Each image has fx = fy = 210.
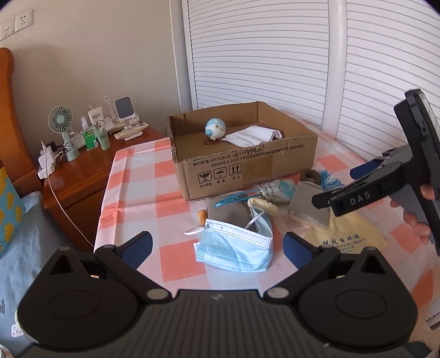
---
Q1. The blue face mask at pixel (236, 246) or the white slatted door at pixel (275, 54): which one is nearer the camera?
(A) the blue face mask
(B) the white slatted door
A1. (A) the blue face mask

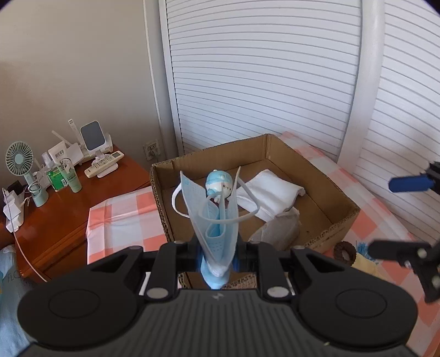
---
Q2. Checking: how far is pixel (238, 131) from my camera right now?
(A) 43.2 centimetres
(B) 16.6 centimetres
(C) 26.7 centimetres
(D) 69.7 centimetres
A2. (D) 69.7 centimetres

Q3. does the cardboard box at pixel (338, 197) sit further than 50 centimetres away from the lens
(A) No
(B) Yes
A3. (A) No

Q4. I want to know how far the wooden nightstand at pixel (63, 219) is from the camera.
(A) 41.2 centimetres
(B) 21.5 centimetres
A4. (A) 41.2 centimetres

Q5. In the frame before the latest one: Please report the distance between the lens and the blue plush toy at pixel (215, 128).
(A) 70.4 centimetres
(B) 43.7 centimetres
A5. (B) 43.7 centimetres

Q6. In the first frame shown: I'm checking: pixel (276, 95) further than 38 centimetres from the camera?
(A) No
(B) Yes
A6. (B) Yes

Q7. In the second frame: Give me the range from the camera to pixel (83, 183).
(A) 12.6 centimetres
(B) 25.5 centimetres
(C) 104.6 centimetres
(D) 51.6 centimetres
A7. (D) 51.6 centimetres

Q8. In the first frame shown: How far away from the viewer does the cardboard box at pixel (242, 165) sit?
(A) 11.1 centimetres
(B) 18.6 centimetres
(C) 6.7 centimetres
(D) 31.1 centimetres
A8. (D) 31.1 centimetres

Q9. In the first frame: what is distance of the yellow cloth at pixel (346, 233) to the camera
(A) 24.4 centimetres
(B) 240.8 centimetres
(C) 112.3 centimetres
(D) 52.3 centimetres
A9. (A) 24.4 centimetres

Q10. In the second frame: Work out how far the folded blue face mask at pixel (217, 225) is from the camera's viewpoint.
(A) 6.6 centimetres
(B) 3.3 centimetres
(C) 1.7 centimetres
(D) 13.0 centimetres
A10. (D) 13.0 centimetres

